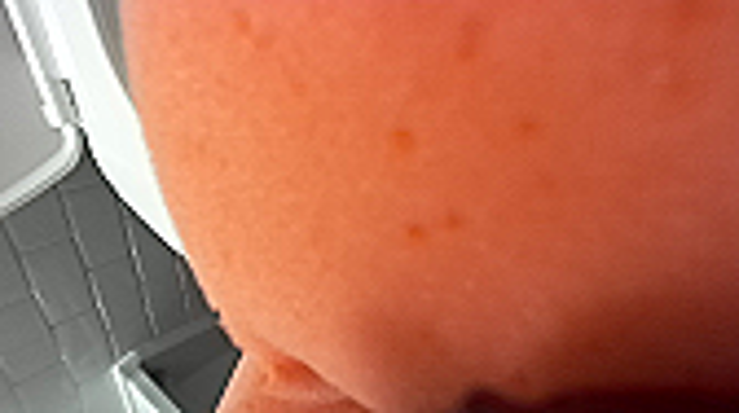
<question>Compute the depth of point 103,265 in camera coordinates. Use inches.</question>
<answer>Roughly 28 in.</answer>
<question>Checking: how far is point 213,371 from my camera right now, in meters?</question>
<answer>Roughly 0.99 m.</answer>
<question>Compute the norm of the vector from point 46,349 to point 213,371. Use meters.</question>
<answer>Roughly 0.39 m.</answer>
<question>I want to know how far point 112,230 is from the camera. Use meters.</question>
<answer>Roughly 0.71 m.</answer>
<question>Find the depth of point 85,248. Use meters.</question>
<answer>Roughly 0.69 m.</answer>
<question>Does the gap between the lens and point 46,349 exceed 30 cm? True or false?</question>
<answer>True.</answer>
